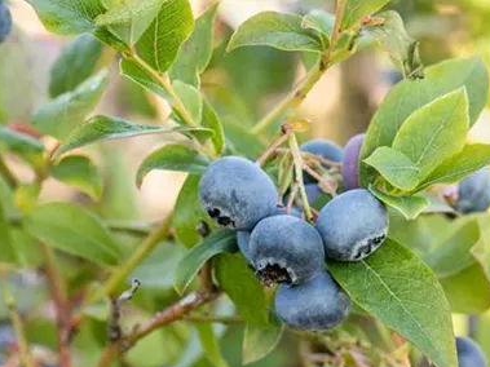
### To grasp the blueberry near (237,193), what opening width is needed?
0.015 metres

